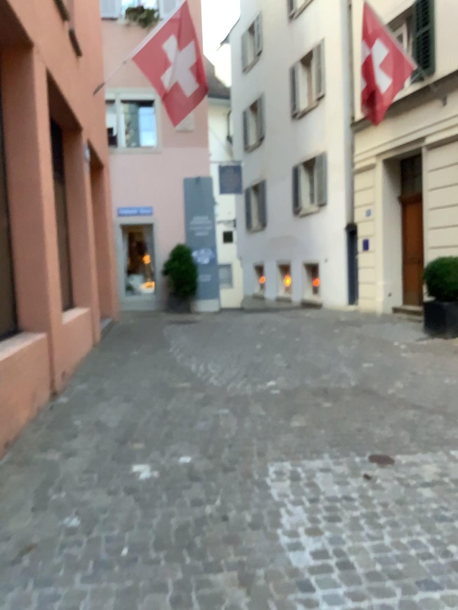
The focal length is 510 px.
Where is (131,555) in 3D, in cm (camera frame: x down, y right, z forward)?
(113, -43, 224)

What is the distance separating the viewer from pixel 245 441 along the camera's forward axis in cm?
372

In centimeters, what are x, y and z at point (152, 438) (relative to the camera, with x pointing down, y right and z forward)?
(102, -55, 370)

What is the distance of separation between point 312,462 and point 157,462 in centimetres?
102

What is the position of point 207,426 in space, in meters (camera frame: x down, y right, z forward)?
(1.00, -0.16, 3.99)

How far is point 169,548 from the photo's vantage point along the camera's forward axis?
2.31m

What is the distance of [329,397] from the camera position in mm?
4891

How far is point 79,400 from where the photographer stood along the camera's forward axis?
15.0 feet

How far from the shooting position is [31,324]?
4465 mm

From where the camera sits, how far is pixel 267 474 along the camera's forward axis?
125 inches

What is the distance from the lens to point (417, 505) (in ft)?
9.33

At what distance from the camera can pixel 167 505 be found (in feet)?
8.92

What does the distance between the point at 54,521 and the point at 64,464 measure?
2.36ft

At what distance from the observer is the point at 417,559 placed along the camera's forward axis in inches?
90.9

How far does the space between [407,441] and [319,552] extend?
5.89 feet
